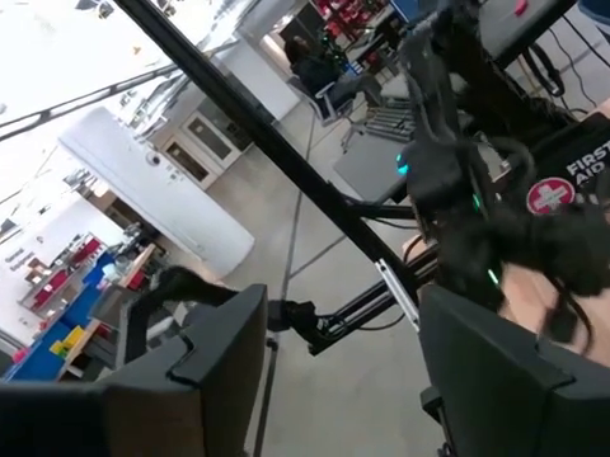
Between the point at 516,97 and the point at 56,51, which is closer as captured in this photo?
the point at 516,97

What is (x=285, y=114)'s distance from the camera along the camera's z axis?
601.8 cm

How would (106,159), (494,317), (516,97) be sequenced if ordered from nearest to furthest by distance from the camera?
(494,317)
(516,97)
(106,159)

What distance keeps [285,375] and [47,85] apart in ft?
11.67

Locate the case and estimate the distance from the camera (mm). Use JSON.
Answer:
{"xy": [578, 172], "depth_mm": 617}

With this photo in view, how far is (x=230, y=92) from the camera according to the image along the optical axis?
69.2 cm

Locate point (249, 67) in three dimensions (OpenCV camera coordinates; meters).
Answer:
(-0.766, -2.228, 5.693)

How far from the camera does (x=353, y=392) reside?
221.5 centimetres

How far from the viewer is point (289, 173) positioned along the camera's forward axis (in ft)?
2.46

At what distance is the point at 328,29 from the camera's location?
4710 millimetres

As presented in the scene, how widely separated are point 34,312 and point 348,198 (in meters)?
5.77

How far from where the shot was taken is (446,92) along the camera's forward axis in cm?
44.9

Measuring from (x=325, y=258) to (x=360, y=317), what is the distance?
2.54 metres

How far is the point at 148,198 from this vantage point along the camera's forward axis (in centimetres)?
459.0

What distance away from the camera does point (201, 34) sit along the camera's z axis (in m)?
5.38

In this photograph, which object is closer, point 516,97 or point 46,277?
point 516,97

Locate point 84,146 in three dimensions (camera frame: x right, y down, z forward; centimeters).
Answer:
(-234.9, -87.3, 435.9)

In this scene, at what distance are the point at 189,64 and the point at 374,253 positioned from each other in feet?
1.58
